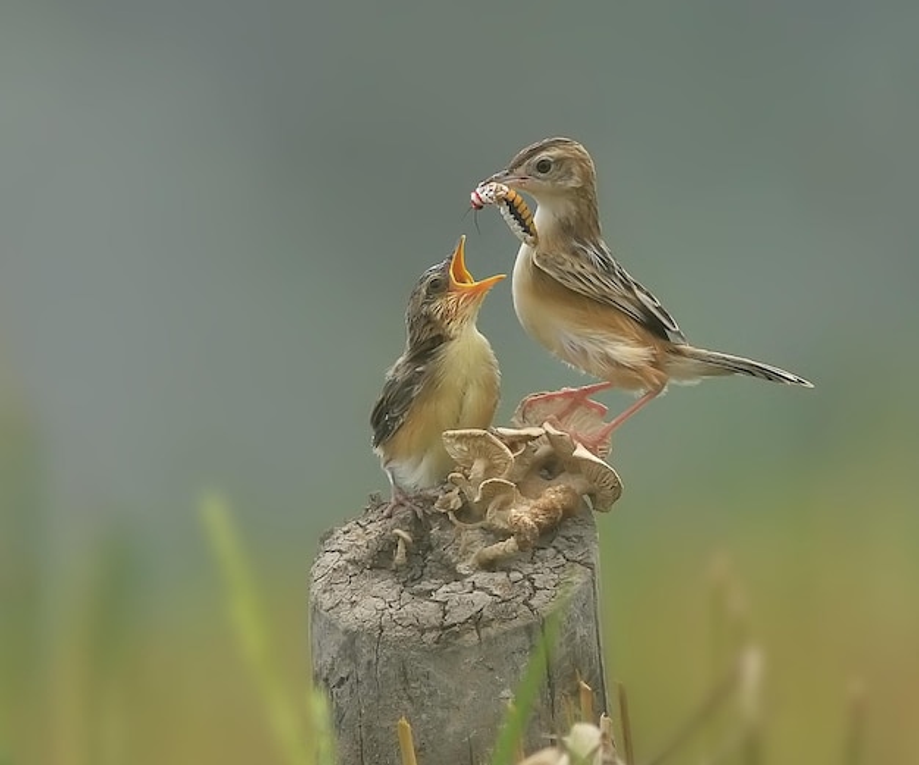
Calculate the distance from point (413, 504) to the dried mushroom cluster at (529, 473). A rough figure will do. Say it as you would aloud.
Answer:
Four centimetres.
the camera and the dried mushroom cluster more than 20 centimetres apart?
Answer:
Yes.
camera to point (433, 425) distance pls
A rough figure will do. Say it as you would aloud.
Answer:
Sixty-four centimetres.
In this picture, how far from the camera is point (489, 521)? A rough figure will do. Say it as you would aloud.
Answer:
Fifty-nine centimetres.
